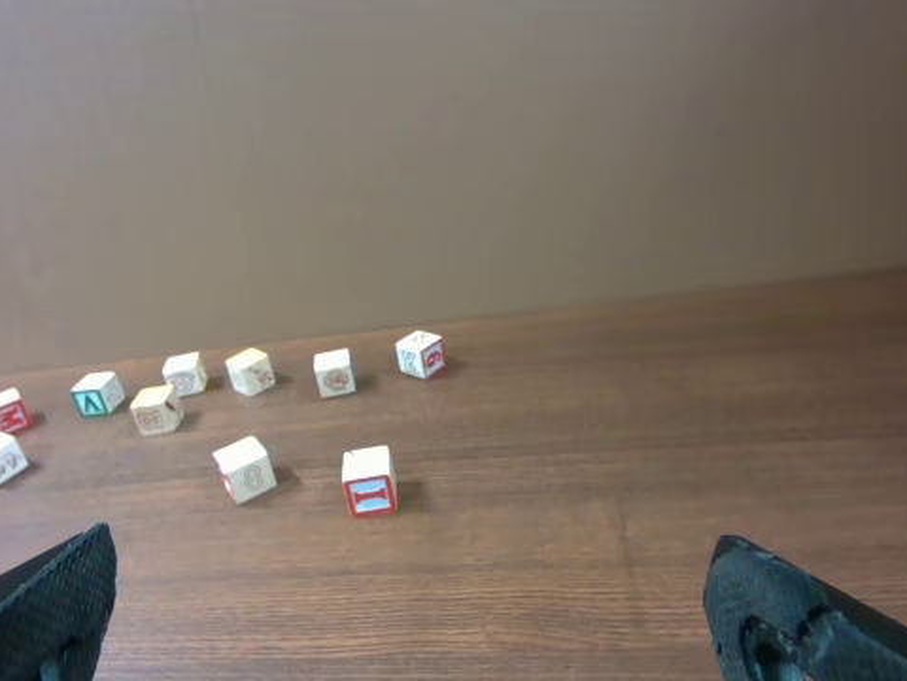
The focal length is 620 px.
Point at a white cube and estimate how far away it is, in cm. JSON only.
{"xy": [248, 473], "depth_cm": 41.1}
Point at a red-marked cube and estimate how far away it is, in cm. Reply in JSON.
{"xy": [4, 407], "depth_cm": 55.5}
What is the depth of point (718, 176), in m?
0.561
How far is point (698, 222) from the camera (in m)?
0.580
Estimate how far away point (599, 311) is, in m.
0.597
